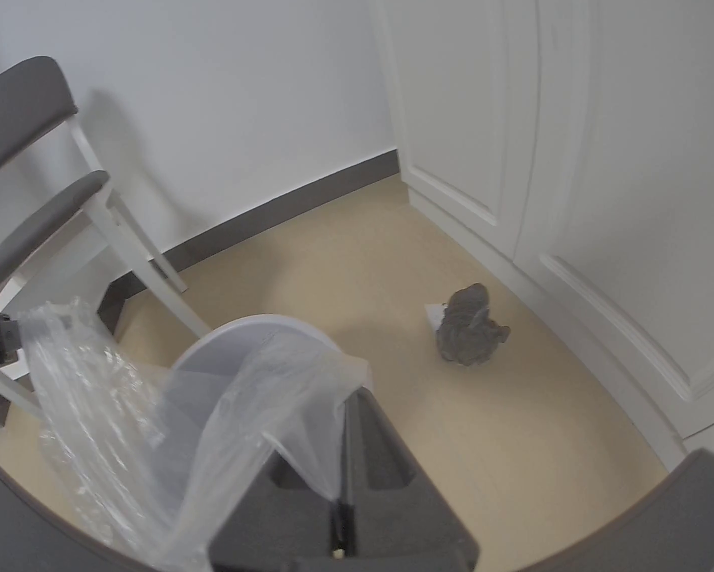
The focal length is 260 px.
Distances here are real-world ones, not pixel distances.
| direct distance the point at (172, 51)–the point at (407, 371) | 91 cm |
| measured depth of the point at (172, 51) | 39 cm |
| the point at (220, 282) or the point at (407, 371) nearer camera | the point at (407, 371) |
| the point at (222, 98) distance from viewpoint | 53 cm |
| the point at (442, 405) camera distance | 39 cm |
